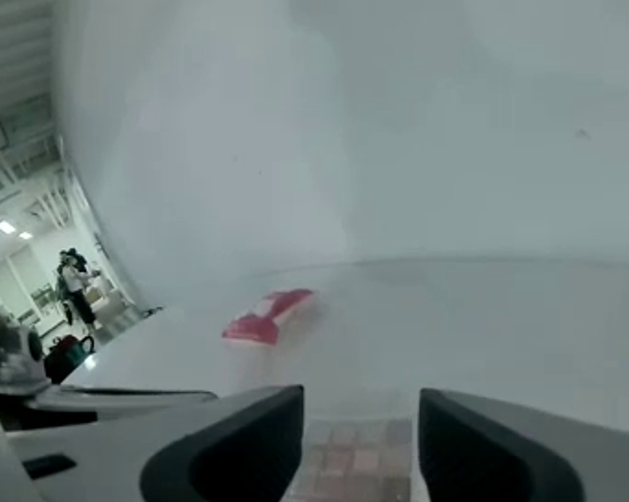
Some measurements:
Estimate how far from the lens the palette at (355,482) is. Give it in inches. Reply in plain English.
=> About 5.3in.
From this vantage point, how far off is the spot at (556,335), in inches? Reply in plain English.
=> 5.8in, roughly.
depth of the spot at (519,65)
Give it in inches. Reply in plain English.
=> Somewhere near 6.5in.
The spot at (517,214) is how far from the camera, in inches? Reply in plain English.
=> Close to 8.8in.
